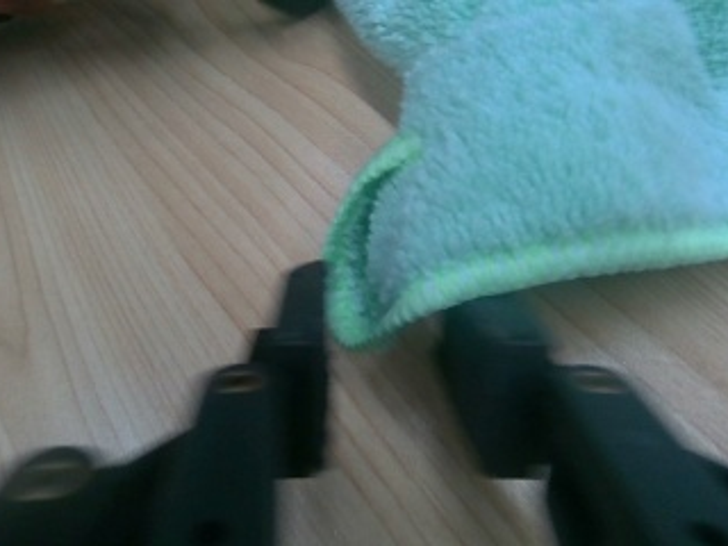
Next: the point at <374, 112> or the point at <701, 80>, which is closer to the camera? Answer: point at <701, 80>
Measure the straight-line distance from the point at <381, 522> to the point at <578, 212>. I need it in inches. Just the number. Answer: 3.0
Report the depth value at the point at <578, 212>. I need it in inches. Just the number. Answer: 3.5
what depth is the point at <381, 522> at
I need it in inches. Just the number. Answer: 4.3
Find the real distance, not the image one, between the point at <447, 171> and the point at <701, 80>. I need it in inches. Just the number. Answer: 2.6
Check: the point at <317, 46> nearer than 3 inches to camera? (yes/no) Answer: no
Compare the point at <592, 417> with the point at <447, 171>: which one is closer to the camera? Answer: point at <592, 417>
